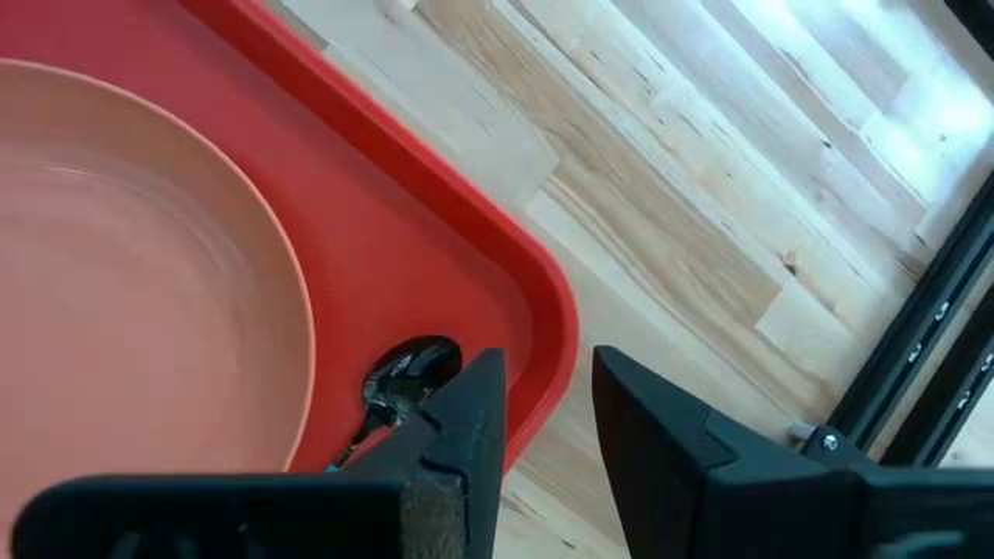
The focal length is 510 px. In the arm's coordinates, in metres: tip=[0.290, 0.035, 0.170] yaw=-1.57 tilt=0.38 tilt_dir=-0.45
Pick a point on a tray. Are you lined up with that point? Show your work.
Tray: pixel (423, 264)
Where the gripper would land: (469, 307)
Error right in the image ~ -0.026 m
Error up in the image ~ 0.024 m
Image right, in the arm's axes = (cos(yaw), sin(yaw)) = (cos(-1.57), sin(-1.57)) = (0.001, -1.000)
Image up, in the arm's axes = (-sin(yaw), cos(yaw)) = (1.000, 0.001)
Move = error right * image right + error up * image up = -0.026 * (0.001, -1.000) + 0.024 * (1.000, 0.001) = (0.024, 0.026) m
New position = tip + move = (0.290, 0.035) + (0.024, 0.026) = (0.314, 0.061) m
Distance to move = sqrt(0.024**2 + 0.026**2) = 0.035 m
Lined up (within 0.02 m)? 0.035 >= 0.02, so no
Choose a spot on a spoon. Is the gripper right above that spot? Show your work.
Spoon: pixel (420, 365)
Where the gripper would land: (469, 307)
Error right in the image ~ -0.028 m
Error up in the image ~ -0.028 m
Image right, in the arm's axes = (cos(yaw), sin(yaw)) = (cos(-1.57), sin(-1.57)) = (0.001, -1.000)
Image up, in the arm's axes = (-sin(yaw), cos(yaw)) = (1.000, 0.001)
Move = error right * image right + error up * image up = -0.028 * (0.001, -1.000) + (-0.028) * (1.000, 0.001) = (-0.028, 0.028) m
New position = tip + move = (0.290, 0.035) + (-0.028, 0.028) = (0.262, 0.063) m
Distance to move = sqrt((-0.028)**2 + 0.028**2) = 0.040 m
Lined up (within 0.02 m)? 0.040 >= 0.02, so no
